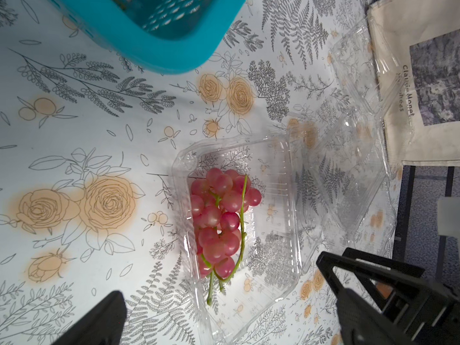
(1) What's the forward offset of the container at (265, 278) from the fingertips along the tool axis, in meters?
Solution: 0.147 meters
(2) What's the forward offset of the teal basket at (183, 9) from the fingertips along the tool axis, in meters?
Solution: 0.096 meters
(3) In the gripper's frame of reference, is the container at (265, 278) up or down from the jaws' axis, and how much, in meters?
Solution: down 0.167 meters
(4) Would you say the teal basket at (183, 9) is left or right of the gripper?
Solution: left
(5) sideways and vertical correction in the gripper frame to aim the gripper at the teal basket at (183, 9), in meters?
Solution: left 0.027 meters, up 0.112 meters
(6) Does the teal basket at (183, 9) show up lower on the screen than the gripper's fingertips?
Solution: no
